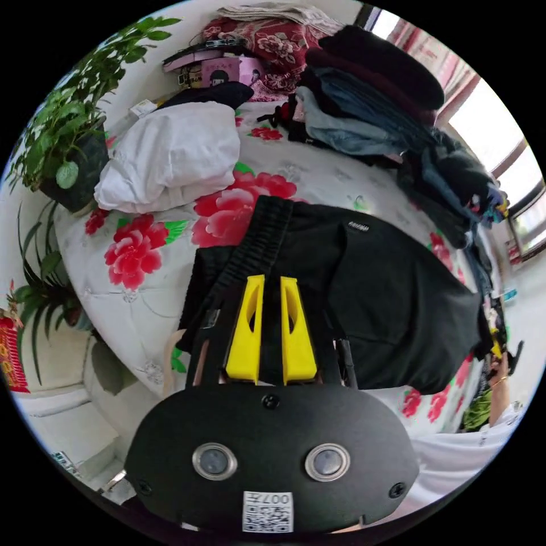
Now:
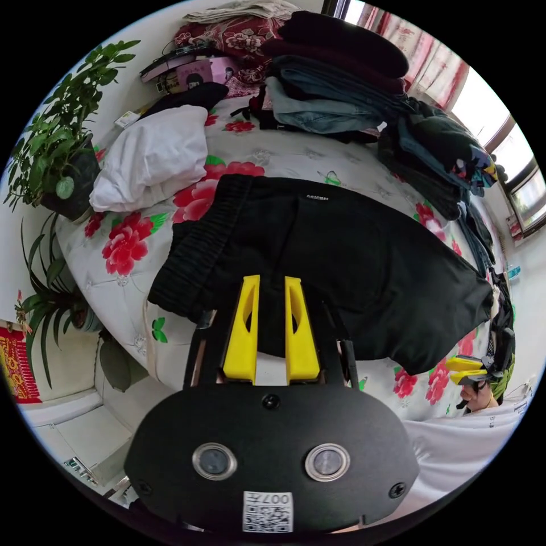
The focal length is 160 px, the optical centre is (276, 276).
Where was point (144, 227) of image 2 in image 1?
[157, 234]
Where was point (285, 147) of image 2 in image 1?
[315, 163]
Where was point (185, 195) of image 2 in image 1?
[209, 203]
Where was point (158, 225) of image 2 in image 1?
[175, 234]
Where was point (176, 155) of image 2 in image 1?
[206, 156]
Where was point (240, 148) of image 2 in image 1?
[269, 158]
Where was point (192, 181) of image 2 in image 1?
[218, 188]
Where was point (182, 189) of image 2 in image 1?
[205, 195]
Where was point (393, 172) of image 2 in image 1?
[411, 200]
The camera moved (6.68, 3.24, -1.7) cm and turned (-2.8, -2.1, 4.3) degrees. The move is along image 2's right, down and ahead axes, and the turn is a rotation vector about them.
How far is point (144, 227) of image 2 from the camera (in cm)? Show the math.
Match in image 1: (157, 234)
Lens distortion: too large to triangulate
Depth by eye: about 26.7 cm
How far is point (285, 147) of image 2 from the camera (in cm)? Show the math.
Match in image 1: (315, 163)
Lens distortion: too large to triangulate
Depth by eye: about 35.5 cm
